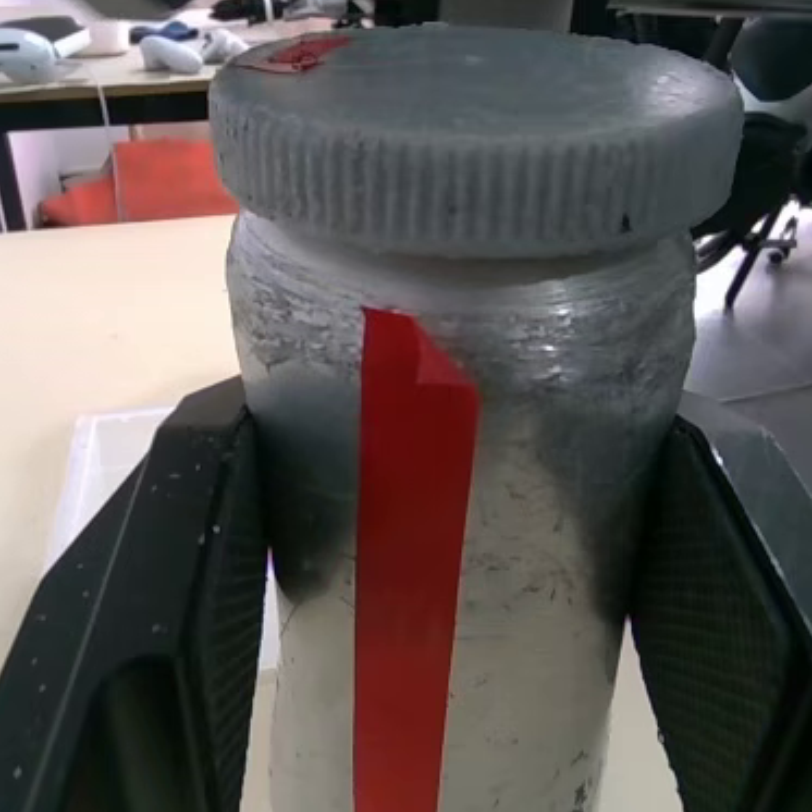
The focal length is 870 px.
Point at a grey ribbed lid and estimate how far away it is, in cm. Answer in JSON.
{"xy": [480, 127], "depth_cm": 6.2}
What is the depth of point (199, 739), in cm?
6.4
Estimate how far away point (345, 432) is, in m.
0.072
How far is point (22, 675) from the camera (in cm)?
6.1
